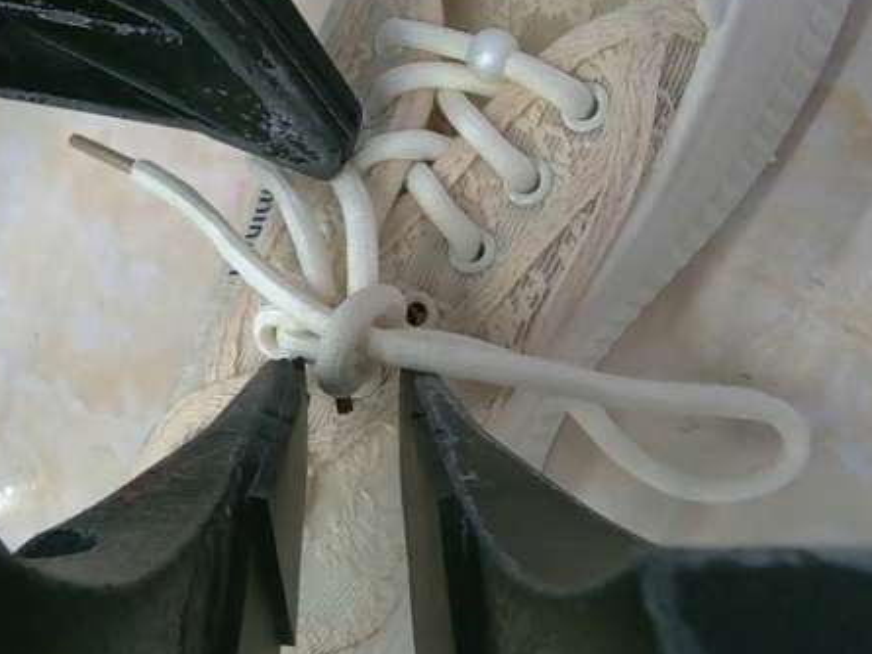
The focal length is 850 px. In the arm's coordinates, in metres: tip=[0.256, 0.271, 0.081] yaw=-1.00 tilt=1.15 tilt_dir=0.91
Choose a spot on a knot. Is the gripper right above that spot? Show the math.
Knot: at (347, 333)
Where the gripper would land: (348, 376)
Error right in the picture ≈ 0.007 m
Error up in the picture ≈ 0.006 m
Picture right, in the arm's axes = (cos(yaw), sin(yaw)) = (cos(-1.00), sin(-1.00)) = (0.540, -0.841)
Picture up, in the arm's axes = (-sin(yaw), cos(yaw)) = (0.841, 0.540)
Move = error right × picture right + error up × picture up = 0.007 × (0.540, -0.841) + 0.006 × (0.841, 0.540) = (0.009, -0.003) m
Goal = tip + move = (0.256, 0.271) + (0.009, -0.003) = (0.265, 0.268) m
Distance to move = √(0.009² + (-0.003)²) = 0.009 m
Lined up (within 0.02 m)? 0.009 < 0.02, so yes
